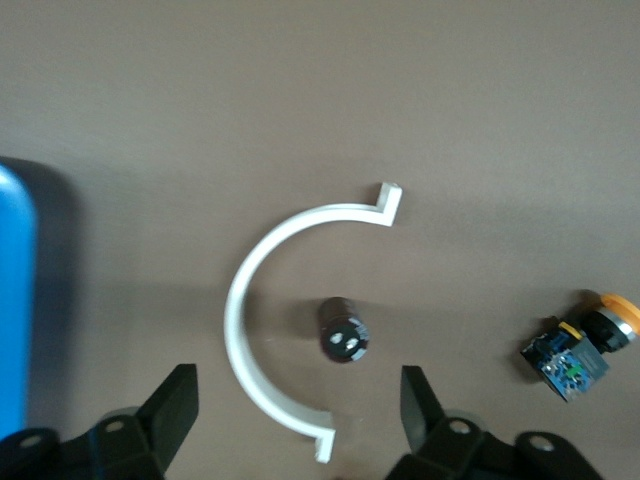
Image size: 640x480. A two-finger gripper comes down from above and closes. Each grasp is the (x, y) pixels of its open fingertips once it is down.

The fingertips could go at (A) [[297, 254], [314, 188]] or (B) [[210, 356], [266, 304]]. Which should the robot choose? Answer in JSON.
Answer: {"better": "A", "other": "slips"}

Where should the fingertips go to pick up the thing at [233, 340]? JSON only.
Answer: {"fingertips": [[216, 290], [262, 300]]}

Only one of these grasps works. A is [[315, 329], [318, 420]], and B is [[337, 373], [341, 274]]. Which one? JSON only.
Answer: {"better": "B", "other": "finger_hits_object"}

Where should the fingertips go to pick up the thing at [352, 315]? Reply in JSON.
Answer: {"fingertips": [[302, 334], [376, 314]]}

